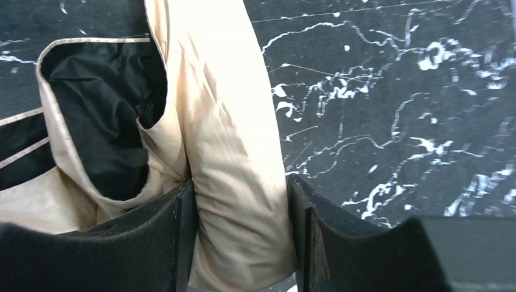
* **distance from fingertips to the folded tan canopy at pixel (231, 140) (inches):** 1.5
